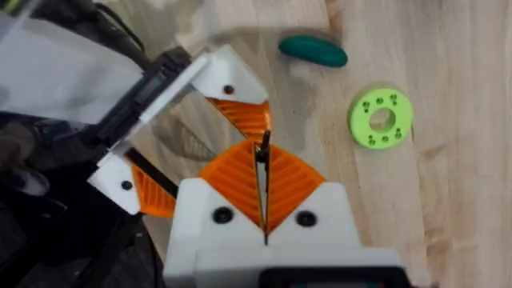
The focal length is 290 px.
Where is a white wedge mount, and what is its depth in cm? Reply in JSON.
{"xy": [229, 81], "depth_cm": 23.0}
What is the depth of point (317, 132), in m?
0.437
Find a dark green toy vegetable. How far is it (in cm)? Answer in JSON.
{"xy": [314, 50], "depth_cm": 36.7}
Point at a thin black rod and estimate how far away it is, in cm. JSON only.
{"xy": [263, 152], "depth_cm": 18.2}
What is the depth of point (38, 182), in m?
1.328
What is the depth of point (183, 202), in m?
0.144
